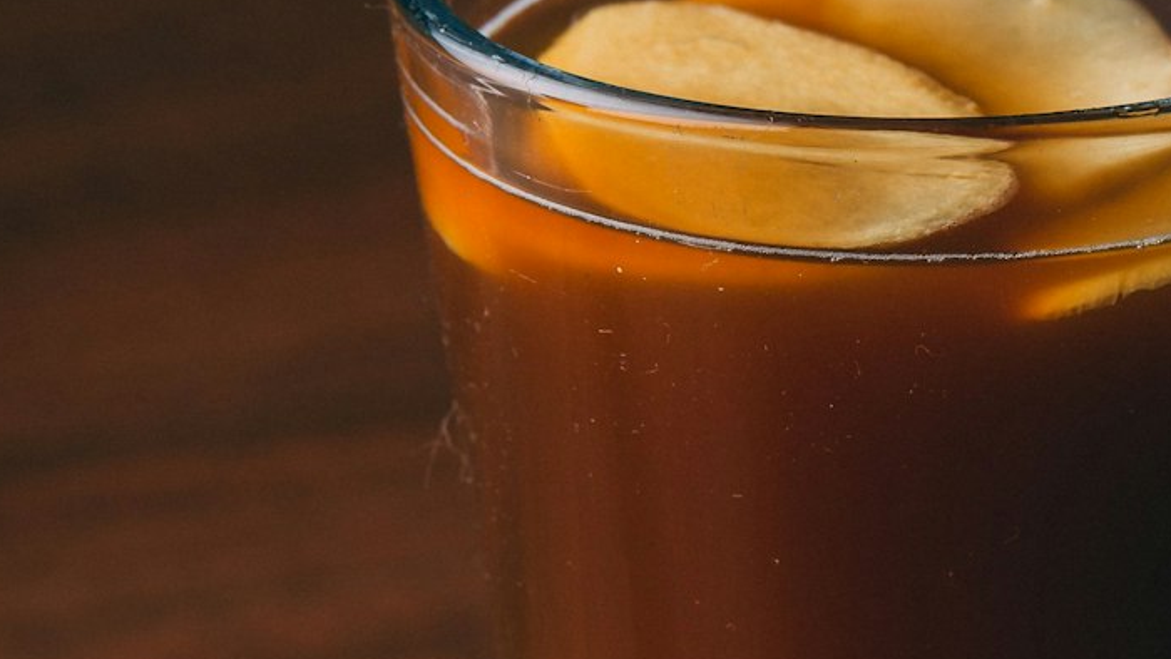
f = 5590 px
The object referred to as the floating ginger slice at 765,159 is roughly three centimetres long.
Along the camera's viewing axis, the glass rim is thirty-five centimetres out.
